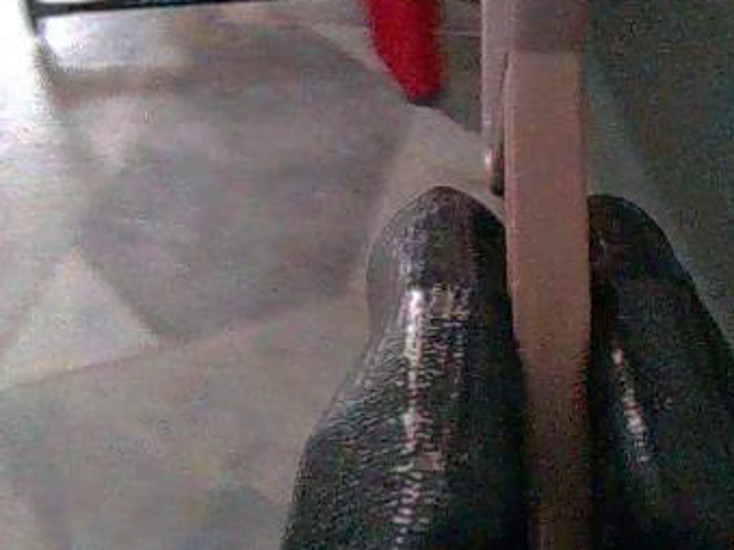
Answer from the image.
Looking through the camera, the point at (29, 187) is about 37.2 inches away.
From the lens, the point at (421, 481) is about 2.3 inches away.
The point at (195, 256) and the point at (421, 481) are 33.4 inches apart.
